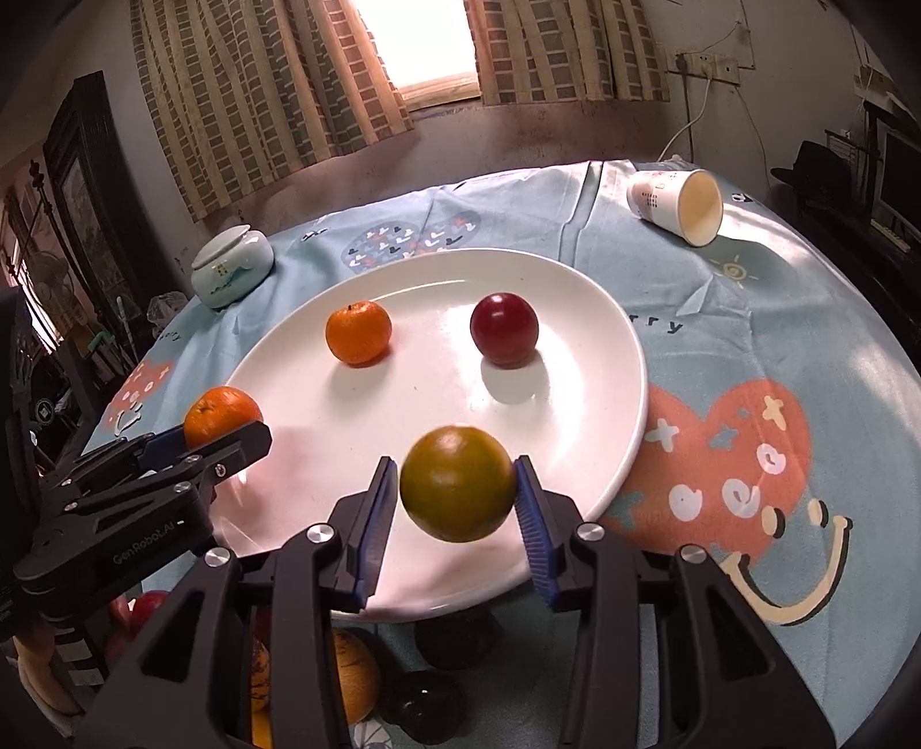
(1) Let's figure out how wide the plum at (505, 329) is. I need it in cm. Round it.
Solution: 4 cm
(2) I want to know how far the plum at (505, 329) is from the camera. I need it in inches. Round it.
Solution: 7 in
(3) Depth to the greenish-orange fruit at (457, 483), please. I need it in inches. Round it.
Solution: 4 in
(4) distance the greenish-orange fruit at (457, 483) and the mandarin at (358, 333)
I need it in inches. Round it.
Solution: 6 in
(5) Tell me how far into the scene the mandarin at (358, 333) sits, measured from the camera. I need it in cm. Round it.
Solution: 22 cm
